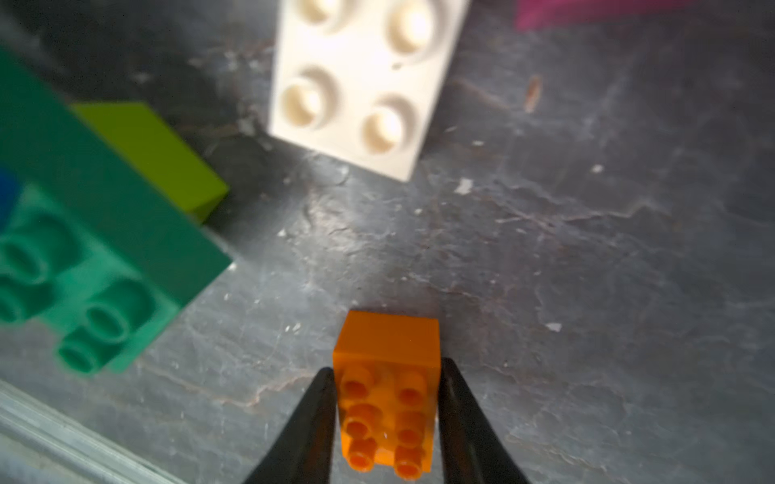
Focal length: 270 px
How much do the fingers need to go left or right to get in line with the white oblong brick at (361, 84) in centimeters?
With respect to the gripper tips, the lateral displacement of the white oblong brick at (361, 84) is 0.5 cm left.
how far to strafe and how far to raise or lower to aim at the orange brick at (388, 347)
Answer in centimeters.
In the plane at right angles to the fingers, the tool must move to align with the orange brick at (388, 347) by 0.1 cm right and 2.2 cm up.
